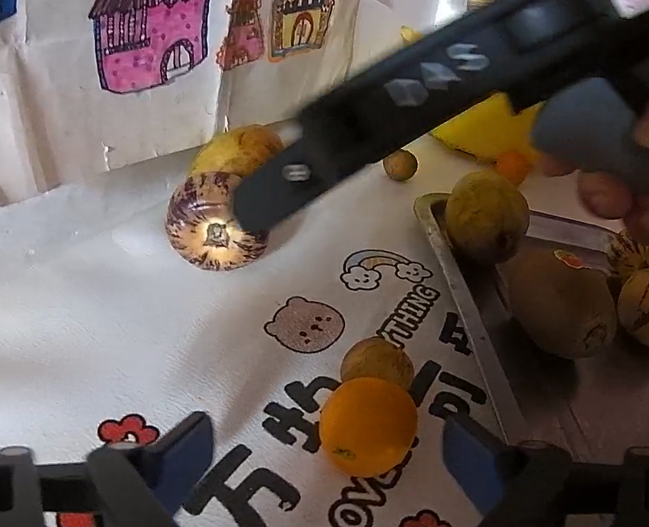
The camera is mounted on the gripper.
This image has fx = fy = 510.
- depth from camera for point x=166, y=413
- Close to 17.3 cm.
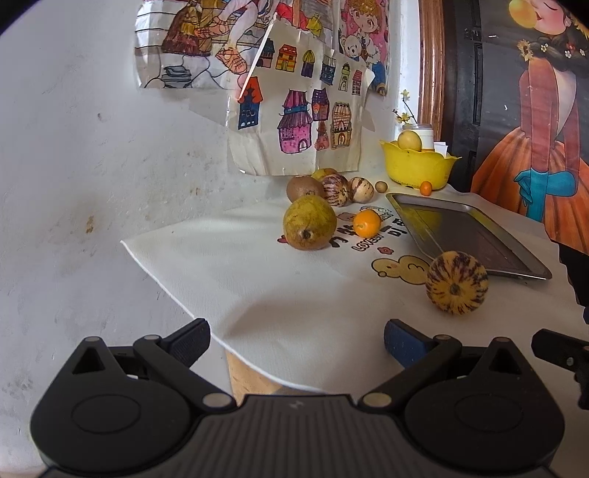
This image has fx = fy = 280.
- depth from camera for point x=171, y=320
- Close to 36.6 cm.
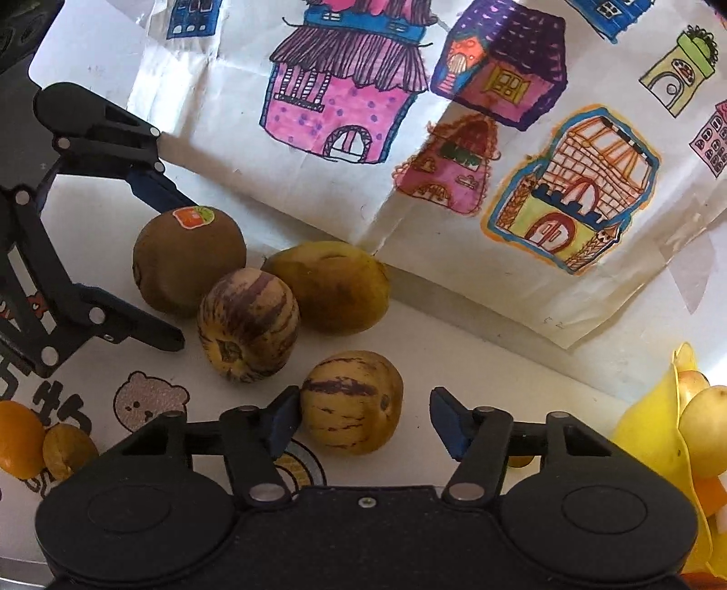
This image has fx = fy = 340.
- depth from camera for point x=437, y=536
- Close to 4.4 cm.
